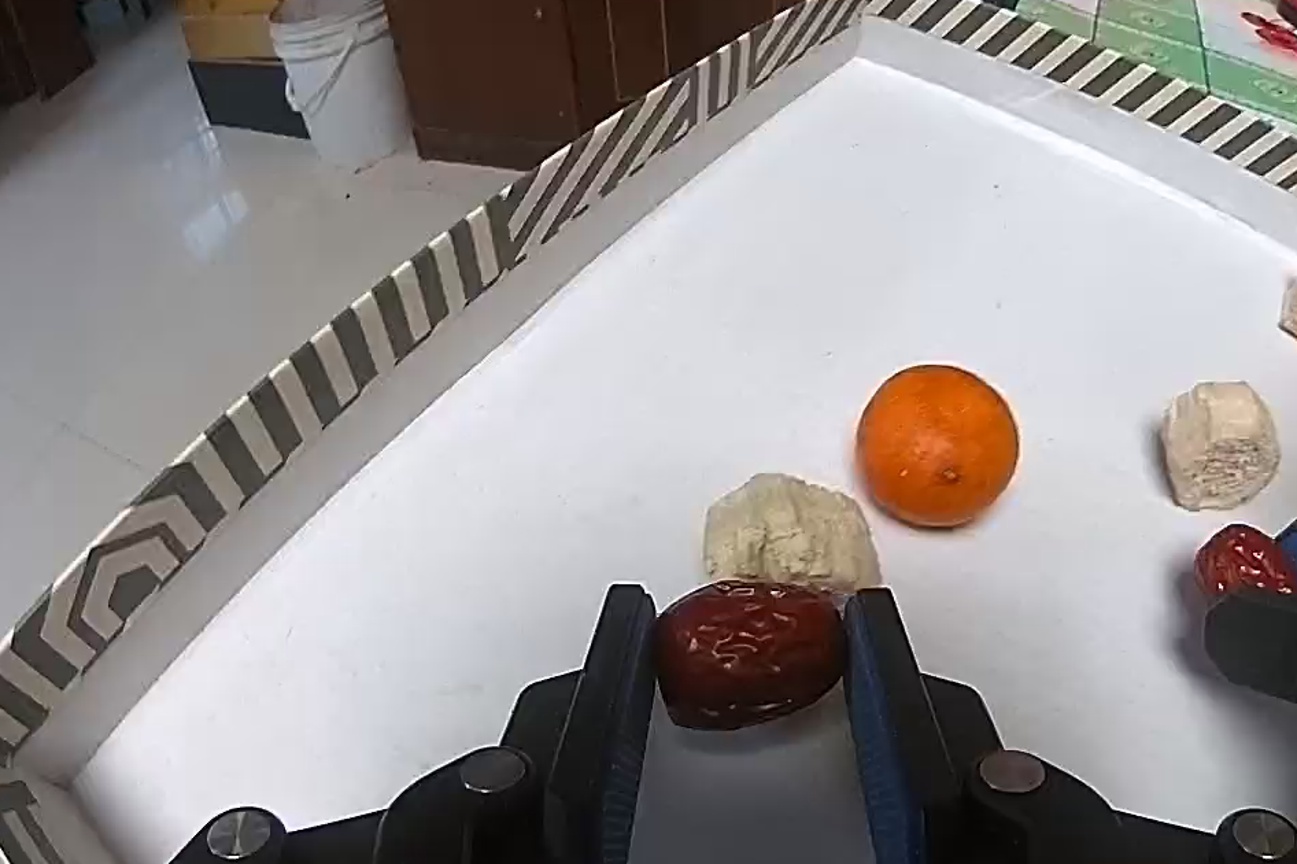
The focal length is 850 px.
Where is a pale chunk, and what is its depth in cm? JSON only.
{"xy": [787, 531], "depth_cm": 12.8}
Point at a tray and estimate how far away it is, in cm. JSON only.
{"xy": [428, 288], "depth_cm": 15.4}
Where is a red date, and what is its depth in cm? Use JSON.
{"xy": [750, 654], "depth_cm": 10.9}
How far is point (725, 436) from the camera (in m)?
0.174
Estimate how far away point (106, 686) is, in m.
0.112
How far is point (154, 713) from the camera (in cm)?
12.0
